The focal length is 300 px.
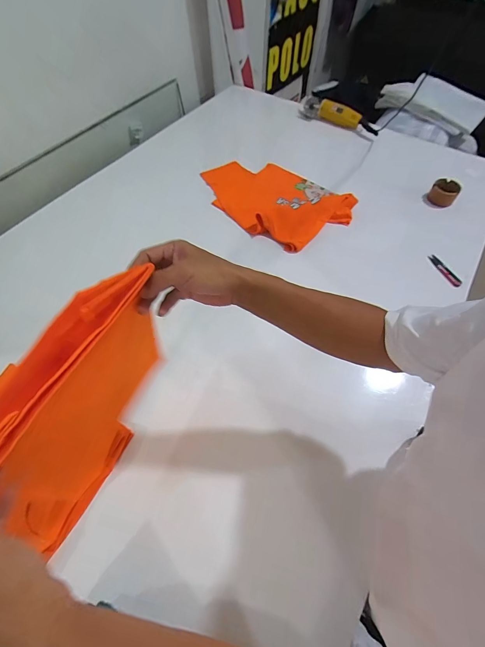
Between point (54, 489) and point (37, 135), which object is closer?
point (54, 489)

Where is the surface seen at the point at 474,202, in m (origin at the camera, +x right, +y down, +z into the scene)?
(0.948, -0.494, 1.228)

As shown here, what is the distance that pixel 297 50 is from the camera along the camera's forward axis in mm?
2030

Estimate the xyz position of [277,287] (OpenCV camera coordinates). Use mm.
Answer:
(46, -47, 393)

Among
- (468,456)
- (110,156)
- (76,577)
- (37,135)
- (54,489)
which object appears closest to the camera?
(468,456)

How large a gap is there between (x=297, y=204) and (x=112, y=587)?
975 millimetres

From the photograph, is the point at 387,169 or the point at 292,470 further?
the point at 387,169

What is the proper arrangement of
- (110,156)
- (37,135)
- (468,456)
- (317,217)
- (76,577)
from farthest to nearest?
(110,156) > (37,135) > (317,217) > (76,577) > (468,456)

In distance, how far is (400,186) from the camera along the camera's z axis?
1.27 meters

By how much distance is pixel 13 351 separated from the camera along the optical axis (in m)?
0.72

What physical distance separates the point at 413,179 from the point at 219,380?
1.20m

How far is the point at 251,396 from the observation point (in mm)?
656

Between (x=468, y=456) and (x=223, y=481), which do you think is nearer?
(x=468, y=456)

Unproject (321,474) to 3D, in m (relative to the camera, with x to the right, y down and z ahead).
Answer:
(0.157, 0.299, 0.596)

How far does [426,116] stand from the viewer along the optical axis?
44.91 inches

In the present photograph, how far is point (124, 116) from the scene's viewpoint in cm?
126.4

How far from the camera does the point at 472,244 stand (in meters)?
1.34

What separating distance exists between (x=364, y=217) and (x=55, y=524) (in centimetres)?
112.6

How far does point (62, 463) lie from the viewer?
1.812ft

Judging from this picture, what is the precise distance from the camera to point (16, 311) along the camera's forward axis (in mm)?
789

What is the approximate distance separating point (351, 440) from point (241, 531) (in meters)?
0.28

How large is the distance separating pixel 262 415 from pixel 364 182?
1.11 m

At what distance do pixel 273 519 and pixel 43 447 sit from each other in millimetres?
445
